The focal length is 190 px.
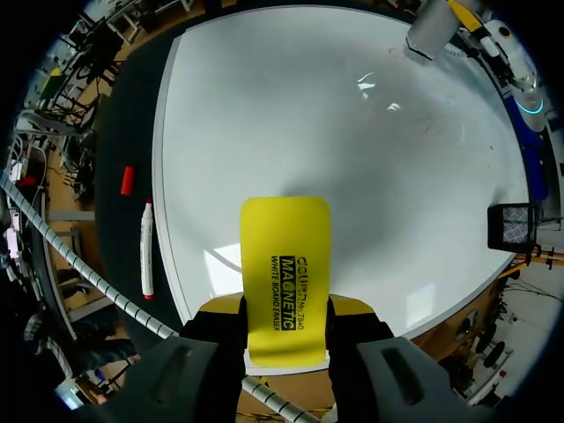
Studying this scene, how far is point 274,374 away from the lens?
173 millimetres

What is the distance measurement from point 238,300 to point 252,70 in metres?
0.242

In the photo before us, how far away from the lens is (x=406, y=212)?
6.77 inches

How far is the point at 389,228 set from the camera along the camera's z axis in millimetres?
172

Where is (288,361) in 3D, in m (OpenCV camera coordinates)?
(0.001, 0.084, 0.083)

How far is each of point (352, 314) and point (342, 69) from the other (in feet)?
0.839

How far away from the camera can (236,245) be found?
175 mm

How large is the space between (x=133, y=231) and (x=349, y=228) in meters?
0.263

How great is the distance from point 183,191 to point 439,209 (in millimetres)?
297

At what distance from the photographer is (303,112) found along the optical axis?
174 mm

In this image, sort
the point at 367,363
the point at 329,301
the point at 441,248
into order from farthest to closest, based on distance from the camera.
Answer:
the point at 441,248 → the point at 329,301 → the point at 367,363

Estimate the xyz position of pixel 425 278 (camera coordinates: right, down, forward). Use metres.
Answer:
(0.169, 0.077, 0.171)

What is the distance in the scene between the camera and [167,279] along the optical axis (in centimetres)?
17.6

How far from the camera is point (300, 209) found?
9.4 centimetres

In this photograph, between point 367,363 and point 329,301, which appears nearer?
point 367,363

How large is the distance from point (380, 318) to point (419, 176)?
0.559 feet

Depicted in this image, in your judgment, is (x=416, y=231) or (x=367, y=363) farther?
(x=416, y=231)

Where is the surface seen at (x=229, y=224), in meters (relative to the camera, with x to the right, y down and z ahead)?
(-0.056, 0.008, 0.175)

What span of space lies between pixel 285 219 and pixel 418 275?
18.7 cm

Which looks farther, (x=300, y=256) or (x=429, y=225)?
(x=429, y=225)

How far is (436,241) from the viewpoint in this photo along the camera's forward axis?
0.171 meters

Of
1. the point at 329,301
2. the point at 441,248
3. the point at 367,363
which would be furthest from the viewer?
the point at 441,248

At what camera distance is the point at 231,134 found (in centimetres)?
17.5
